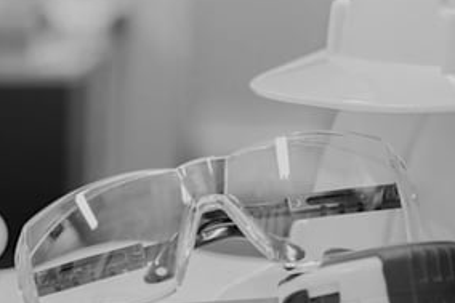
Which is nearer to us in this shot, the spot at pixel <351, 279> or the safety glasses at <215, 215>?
The spot at pixel <351, 279>
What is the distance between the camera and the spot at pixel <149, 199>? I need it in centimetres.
71.6 cm
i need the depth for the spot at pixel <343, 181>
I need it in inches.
28.8 in
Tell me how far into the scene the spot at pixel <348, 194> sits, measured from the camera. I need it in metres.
0.729 m
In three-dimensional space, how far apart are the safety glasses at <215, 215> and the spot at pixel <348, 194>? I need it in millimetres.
54 mm
